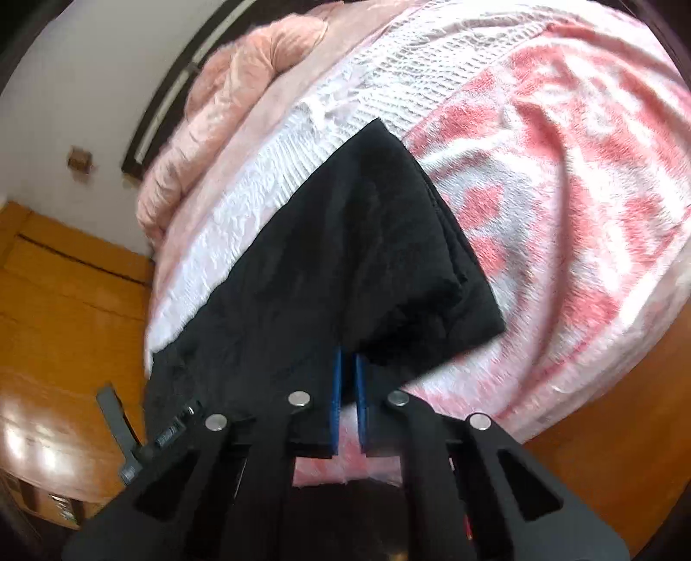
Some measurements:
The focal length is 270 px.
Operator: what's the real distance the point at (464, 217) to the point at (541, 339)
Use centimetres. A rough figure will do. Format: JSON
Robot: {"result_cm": 9}
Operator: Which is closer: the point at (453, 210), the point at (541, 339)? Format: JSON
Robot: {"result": "point at (541, 339)"}
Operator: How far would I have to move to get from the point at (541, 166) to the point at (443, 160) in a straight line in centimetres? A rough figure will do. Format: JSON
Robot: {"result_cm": 8}
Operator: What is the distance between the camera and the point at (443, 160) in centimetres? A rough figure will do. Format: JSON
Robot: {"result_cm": 19}
